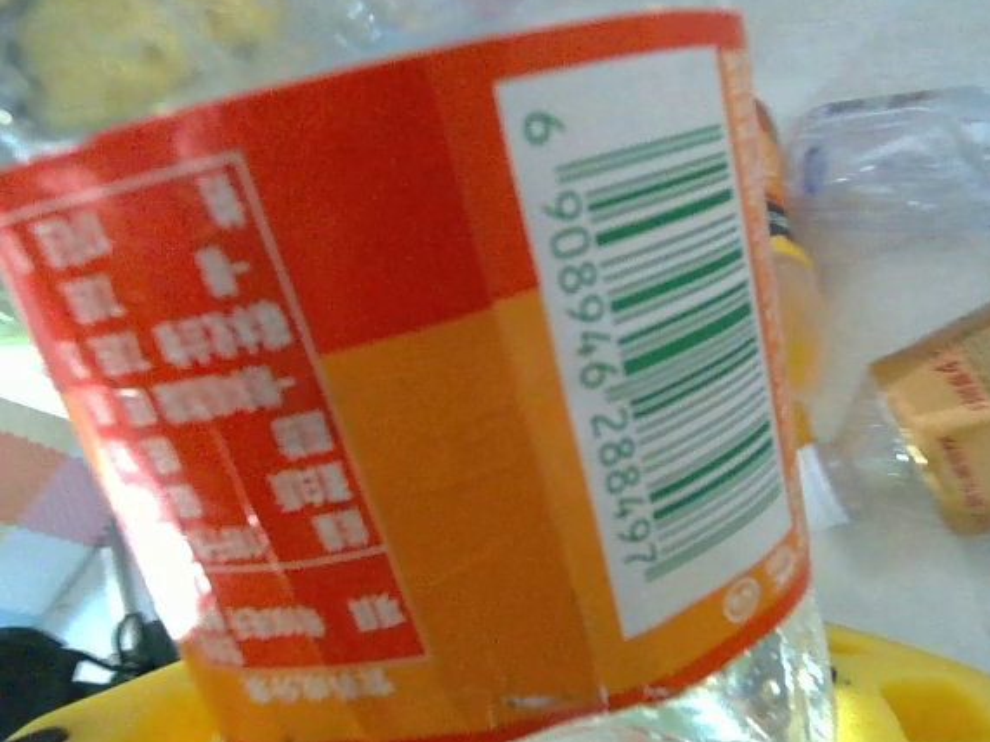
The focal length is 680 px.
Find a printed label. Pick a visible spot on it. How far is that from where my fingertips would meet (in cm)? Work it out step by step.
Where the fingertips would meet: pixel (557, 652), depth ≈ 9.3 cm
Printed label: pixel (418, 375), depth ≈ 5.0 cm
Forward = object depth − fingertip depth = 5.0 − 9.3 = -4.3 cm
Right of the fingertips ≈ -1.1 cm
Down from the fingertips ≈ -3.7 cm
Total distance = √(forward² + right² + down²) = √((-4.3)² + (-1.1)² + (-3.7)²) = 5.8 cm
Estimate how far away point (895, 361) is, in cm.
22.6
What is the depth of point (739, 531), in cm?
6.2
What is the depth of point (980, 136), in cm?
25.6
